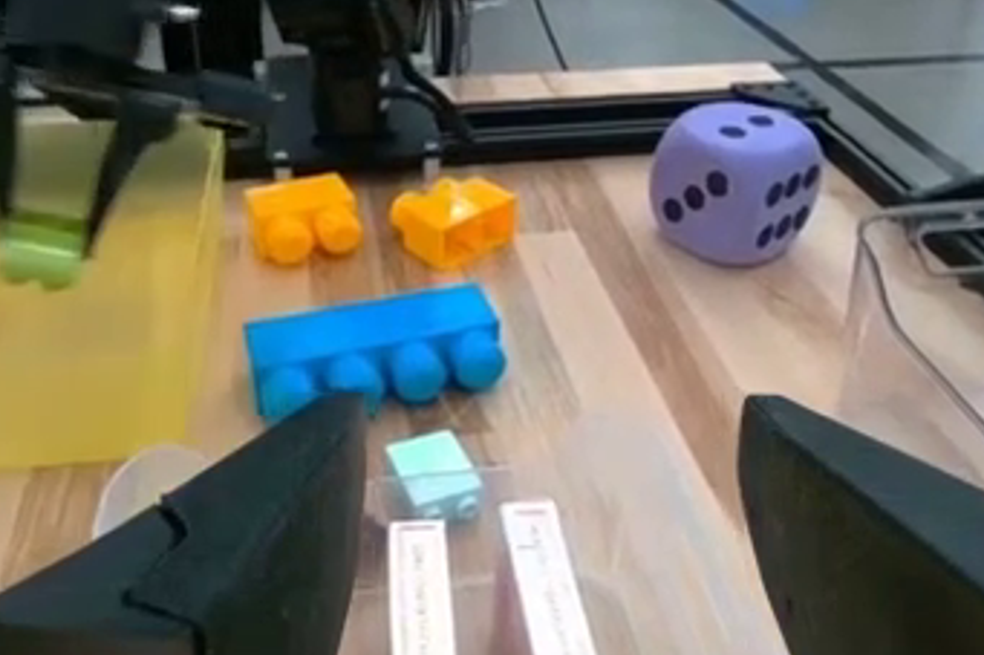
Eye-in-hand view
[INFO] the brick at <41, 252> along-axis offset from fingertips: 30.0 centimeters.
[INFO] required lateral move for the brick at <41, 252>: Left.
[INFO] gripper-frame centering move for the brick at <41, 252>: Left 20.2 centimeters, down 8.6 centimeters.
